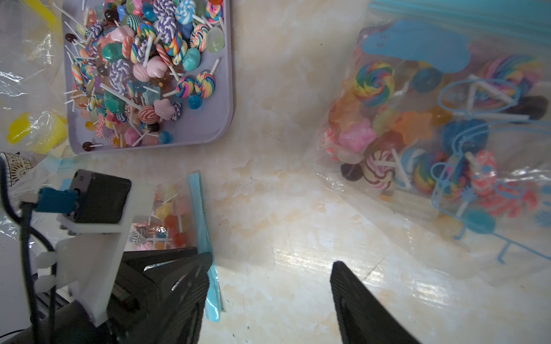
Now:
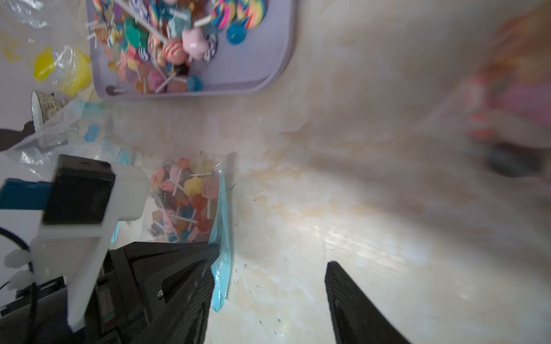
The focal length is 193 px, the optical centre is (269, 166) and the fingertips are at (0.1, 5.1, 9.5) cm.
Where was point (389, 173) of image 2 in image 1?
[303, 188]
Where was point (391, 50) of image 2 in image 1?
[291, 111]
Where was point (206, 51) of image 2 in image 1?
[174, 113]
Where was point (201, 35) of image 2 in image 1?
[169, 103]
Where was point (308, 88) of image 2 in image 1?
[247, 136]
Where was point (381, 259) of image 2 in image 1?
[309, 250]
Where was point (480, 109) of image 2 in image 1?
[330, 145]
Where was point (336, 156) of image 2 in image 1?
[270, 181]
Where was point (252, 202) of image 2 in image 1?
[218, 226]
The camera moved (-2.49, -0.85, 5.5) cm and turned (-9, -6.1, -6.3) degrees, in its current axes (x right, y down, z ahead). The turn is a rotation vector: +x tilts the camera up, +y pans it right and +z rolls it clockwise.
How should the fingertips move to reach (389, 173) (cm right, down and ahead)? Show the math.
In image 1: (303, 188)
Lens distortion: small
Corrected for the turn = (303, 188) rotated by (9, 6.1, 6.3) degrees = (323, 163)
Parallax in x = 323 − 389 = -66 px
Pixels from centre = 323 − 269 = 54 px
Depth = (focal length × move right − pixels from centre × move ahead) / parallax = (193 × (-2.49) − 54 × 5.5) / (-66) = (-480.57 − 297) / (-66) = -777.57 / (-66) = 11.8 cm
Right of the camera = (x − centre x) × depth / focal length = (389 − 269) × 11.8 / 193 = 7.3 cm
Down from the camera = (y − centre y) × depth / focal length = (173 − 166) × 11.8 / 193 = 0.4 cm
From the fingertips = (right, down, depth) − fingertips = (7.3, 0.4, 11.8) − (0.1, 5.1, 9.5) = (7.2, -4.7, 2.3) cm
Would closing now pinch that exact spot? no
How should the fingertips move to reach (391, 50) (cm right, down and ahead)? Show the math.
In image 1: (291, 111)
Lens distortion: small
Corrected for the turn = (291, 111) rotated by (9, 6.1, 6.3) degrees = (322, 79)
Parallax in x = 322 − 391 = -69 px
Pixels from centre = 322 − 269 = 53 px
Depth = (focal length × move right − pixels from centre × move ahead) / parallax = (193 × (-2.49) − 53 × 5.5) / (-69) = (-480.57 − 291.5) / (-69) = -772.07 / (-69) = 11.2 cm
Right of the camera ≈ 7.1 cm
Down from the camera ≈ -6.3 cm
From the fingertips = (right, down, depth) − fingertips = (7.1, -6.3, 11.2) − (0.1, 5.1, 9.5) = (7.0, -11.4, 1.7) cm
Would closing now pinch that exact spot? no
